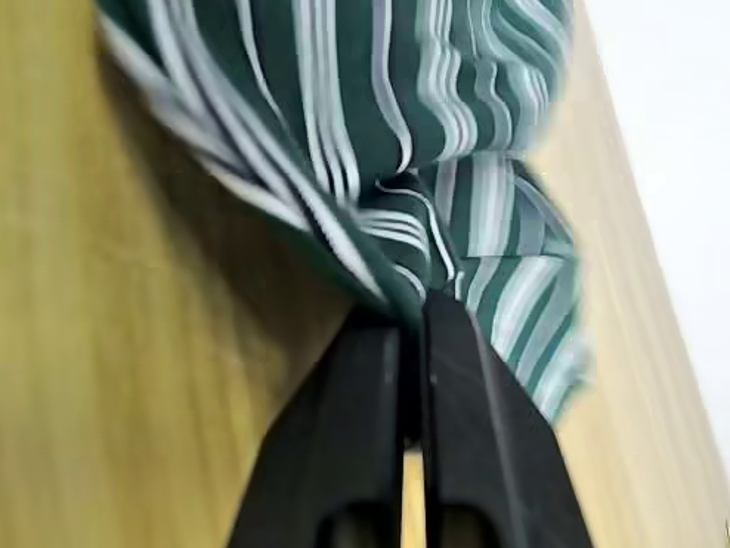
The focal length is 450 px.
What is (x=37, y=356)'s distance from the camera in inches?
3.19

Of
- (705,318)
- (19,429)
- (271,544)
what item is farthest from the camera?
(705,318)

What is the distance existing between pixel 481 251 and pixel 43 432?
131 millimetres

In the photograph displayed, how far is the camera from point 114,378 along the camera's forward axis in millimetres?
88

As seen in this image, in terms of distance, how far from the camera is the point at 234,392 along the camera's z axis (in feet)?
0.343

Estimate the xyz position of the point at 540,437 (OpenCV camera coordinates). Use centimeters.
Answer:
(2.4, 2.3, 6.2)

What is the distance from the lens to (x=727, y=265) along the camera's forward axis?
0.600m

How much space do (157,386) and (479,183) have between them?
0.119 meters

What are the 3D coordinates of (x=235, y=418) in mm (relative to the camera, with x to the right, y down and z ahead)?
(-30, 33, 104)

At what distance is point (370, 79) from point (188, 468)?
4.11 inches

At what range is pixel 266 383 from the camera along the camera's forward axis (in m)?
0.111

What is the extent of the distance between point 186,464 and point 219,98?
76 millimetres

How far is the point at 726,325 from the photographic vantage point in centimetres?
61.0

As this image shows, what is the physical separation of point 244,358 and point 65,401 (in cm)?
3.6

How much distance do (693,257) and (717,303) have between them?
0.225 ft

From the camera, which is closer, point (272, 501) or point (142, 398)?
point (272, 501)

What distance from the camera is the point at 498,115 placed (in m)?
0.162

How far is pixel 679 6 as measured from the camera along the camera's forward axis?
1.873 feet

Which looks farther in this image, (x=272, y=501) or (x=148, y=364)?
(x=148, y=364)

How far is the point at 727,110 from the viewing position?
22.51 inches

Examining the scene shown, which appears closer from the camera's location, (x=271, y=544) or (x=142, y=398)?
(x=271, y=544)

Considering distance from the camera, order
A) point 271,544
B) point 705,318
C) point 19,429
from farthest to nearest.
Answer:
point 705,318 → point 19,429 → point 271,544

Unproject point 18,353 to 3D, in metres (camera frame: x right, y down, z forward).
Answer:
(-0.061, 0.014, 0.079)
